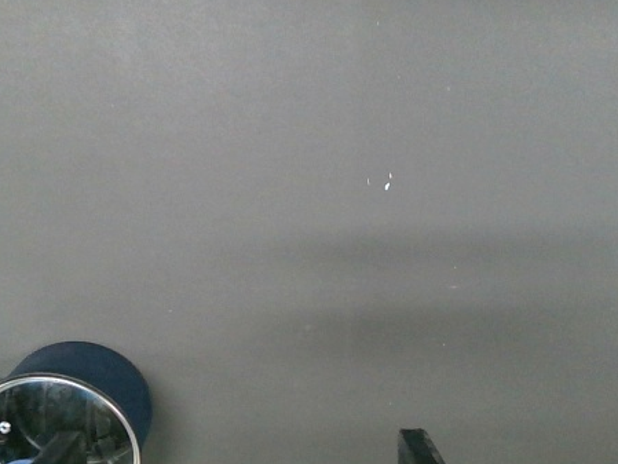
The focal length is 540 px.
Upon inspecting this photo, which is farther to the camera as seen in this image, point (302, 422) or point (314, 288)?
point (302, 422)

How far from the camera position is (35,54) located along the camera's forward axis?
0.482 meters

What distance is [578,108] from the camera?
52.4cm

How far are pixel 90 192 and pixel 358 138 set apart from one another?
0.873 ft

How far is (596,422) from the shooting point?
1.995ft

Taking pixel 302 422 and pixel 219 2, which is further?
pixel 302 422

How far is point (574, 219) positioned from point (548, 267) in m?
0.054

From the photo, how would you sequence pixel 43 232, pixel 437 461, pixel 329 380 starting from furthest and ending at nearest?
pixel 329 380
pixel 43 232
pixel 437 461

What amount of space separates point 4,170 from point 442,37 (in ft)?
1.418

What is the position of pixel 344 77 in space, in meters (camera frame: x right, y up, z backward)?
(0.032, 0.142, -0.504)

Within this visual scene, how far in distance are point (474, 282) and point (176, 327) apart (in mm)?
314

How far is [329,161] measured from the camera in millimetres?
521

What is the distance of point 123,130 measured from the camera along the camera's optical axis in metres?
0.503

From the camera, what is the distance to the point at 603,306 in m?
0.575

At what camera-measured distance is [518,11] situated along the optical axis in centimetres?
50.0

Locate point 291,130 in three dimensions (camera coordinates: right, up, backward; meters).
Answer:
(-0.018, 0.096, -0.512)

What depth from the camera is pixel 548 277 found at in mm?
563

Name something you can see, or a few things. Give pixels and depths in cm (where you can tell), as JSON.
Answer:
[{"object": "dark blue pot", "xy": [102, 371], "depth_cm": 52.0}, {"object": "glass lid", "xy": [43, 409]}]
